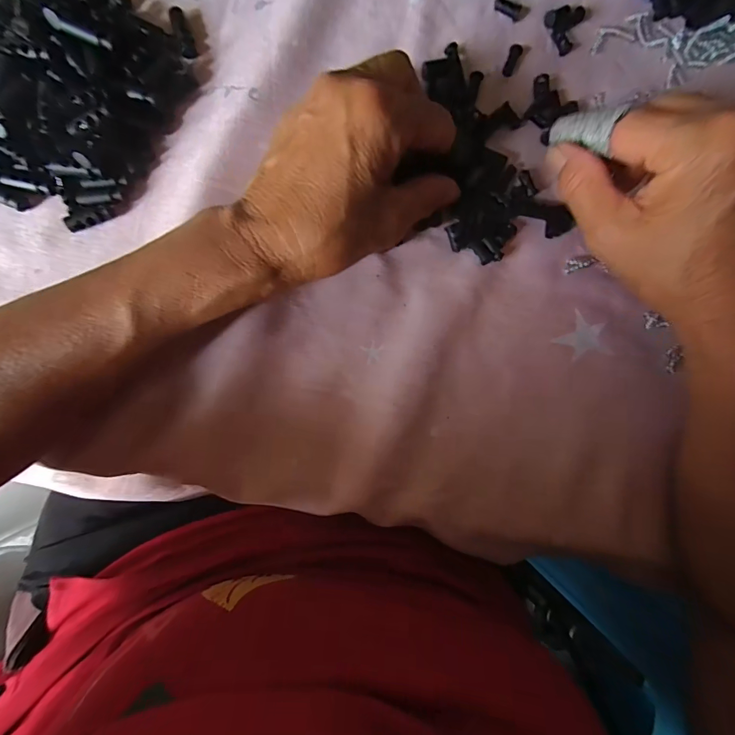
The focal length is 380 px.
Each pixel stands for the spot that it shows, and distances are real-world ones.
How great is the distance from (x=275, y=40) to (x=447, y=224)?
147mm

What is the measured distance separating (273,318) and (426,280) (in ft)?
0.313

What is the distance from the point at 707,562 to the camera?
22.9 cm

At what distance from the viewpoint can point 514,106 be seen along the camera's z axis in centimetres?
23.4

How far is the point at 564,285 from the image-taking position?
0.789 feet

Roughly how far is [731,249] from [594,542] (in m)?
0.179

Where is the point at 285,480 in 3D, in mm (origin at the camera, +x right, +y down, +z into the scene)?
(-49, 68, 224)

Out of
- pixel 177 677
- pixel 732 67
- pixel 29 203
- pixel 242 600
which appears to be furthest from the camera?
pixel 732 67

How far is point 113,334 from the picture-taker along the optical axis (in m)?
0.159

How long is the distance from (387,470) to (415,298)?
0.105 m

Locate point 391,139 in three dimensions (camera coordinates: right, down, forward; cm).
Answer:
(1.0, -9.9, 16.4)

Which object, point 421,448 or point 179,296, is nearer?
point 179,296

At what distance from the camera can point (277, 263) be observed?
6.67 inches

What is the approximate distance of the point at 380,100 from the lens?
15.7cm

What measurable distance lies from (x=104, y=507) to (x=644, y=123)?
0.377 meters

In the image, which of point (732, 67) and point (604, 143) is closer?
point (604, 143)

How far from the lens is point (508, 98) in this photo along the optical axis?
0.235 meters

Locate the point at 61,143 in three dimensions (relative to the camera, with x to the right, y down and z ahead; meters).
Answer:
(-0.163, -0.119, 0.200)

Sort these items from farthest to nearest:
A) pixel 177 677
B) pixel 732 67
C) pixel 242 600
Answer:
pixel 732 67, pixel 242 600, pixel 177 677

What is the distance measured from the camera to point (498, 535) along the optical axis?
0.240 meters

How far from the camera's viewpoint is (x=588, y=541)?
23.8 centimetres

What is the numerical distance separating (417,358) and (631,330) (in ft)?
0.465

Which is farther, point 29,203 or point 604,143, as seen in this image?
point 29,203
